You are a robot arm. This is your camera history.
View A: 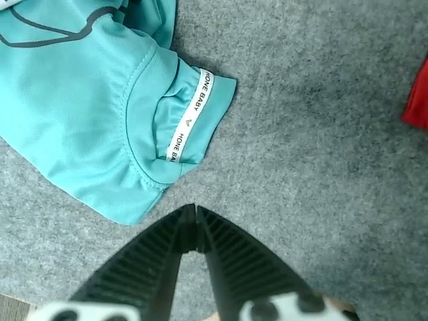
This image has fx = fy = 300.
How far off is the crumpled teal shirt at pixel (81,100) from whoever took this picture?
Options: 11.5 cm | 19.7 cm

19.7 cm

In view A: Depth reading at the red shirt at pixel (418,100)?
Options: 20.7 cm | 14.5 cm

20.7 cm

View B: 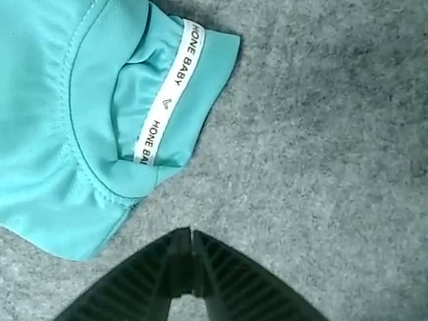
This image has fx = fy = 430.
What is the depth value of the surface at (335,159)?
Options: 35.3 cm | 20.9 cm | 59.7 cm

20.9 cm

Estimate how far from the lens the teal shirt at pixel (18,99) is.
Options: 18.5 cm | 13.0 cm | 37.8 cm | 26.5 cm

18.5 cm

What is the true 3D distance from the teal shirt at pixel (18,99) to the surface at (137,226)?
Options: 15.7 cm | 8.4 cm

8.4 cm

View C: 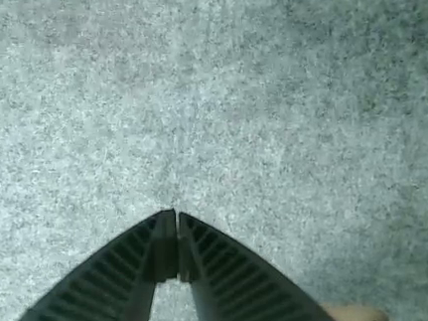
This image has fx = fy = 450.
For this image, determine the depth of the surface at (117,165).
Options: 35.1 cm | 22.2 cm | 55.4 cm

22.2 cm

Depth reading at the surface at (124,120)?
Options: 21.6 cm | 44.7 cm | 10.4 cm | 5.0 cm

21.6 cm

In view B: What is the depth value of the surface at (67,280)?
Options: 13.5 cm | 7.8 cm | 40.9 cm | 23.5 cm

23.5 cm

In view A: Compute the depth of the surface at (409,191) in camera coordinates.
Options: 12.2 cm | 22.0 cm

22.0 cm

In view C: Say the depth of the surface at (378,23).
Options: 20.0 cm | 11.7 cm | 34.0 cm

20.0 cm

